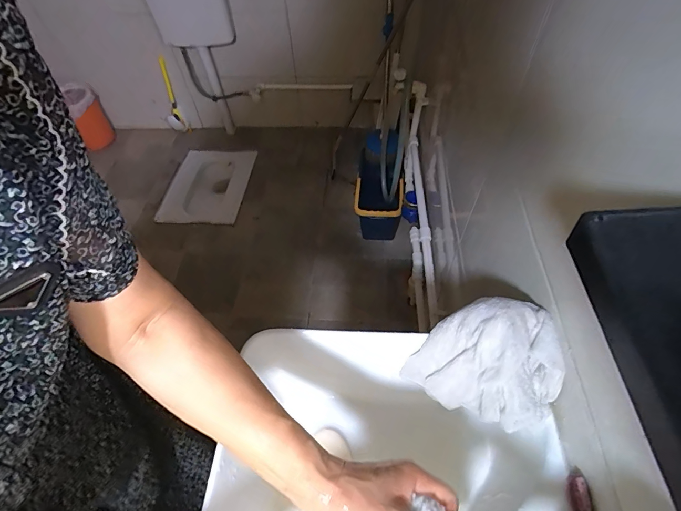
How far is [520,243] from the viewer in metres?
1.353

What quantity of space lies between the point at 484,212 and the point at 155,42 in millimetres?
1707

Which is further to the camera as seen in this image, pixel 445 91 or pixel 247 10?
pixel 247 10

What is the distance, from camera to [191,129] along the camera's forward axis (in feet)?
6.189

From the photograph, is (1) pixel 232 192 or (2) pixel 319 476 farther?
(1) pixel 232 192

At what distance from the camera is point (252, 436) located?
0.310 meters

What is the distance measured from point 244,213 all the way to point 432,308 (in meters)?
1.117

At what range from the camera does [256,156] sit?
1903 millimetres

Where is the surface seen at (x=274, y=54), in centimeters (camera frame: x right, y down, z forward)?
(-32.1, -96.8, 174.3)

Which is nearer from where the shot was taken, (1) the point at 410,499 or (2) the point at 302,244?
(1) the point at 410,499

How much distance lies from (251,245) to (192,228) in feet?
0.945

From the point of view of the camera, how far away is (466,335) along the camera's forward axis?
44.0cm

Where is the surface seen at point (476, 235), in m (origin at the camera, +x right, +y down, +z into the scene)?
(0.582, -0.086, 1.540)

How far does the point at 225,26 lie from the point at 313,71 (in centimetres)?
46.0

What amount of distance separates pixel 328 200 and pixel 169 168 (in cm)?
82.5

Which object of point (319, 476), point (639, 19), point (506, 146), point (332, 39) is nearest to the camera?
point (319, 476)

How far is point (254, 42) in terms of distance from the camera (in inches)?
68.78

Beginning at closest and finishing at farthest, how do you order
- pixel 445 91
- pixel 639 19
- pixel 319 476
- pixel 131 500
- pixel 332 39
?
pixel 319 476 < pixel 639 19 < pixel 131 500 < pixel 445 91 < pixel 332 39

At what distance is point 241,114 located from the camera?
74.47 inches

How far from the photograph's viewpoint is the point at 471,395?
0.448 meters

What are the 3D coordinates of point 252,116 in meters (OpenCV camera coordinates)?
(-0.461, -0.725, 1.891)

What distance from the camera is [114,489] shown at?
0.525 meters

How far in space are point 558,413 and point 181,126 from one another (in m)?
1.998
